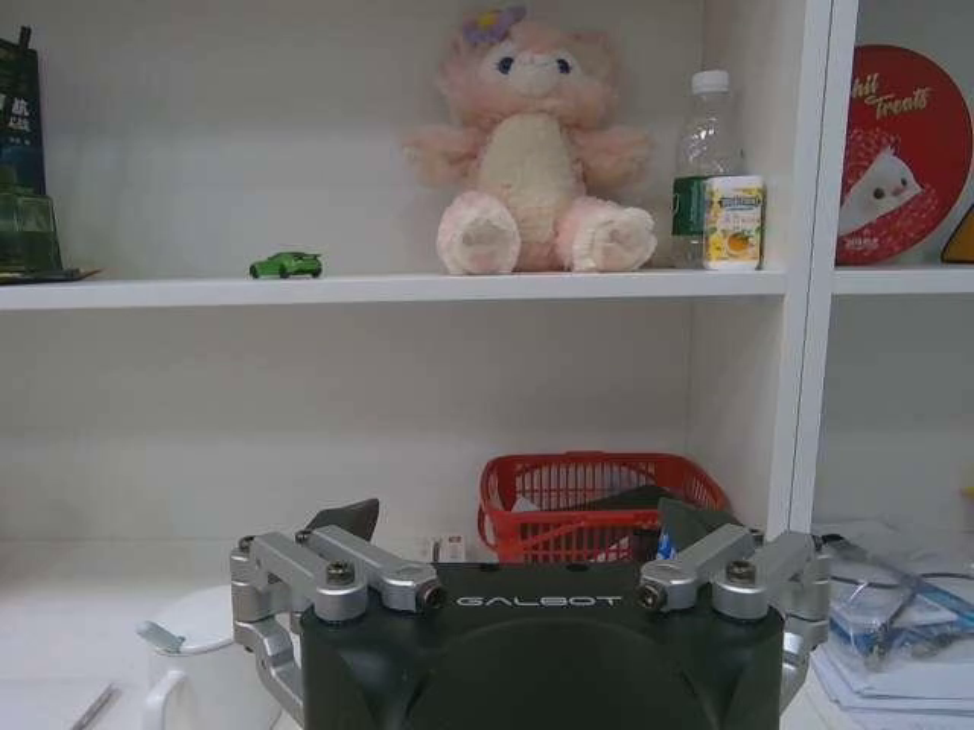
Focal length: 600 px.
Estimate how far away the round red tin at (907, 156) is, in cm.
58.2
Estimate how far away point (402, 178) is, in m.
0.69
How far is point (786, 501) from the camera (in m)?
0.51
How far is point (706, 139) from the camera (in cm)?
54.6
